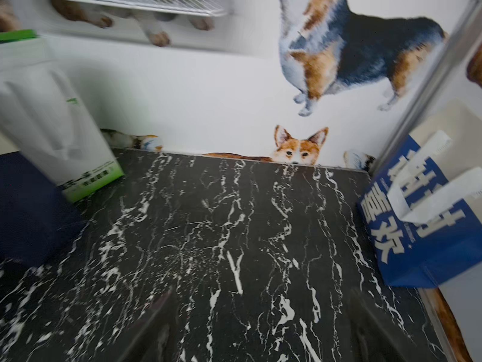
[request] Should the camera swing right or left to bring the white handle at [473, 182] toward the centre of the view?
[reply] right
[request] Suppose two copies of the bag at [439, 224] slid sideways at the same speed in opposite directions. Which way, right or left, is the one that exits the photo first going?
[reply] right
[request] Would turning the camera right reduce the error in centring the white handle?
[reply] yes
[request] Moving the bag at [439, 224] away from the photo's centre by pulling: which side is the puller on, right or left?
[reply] right
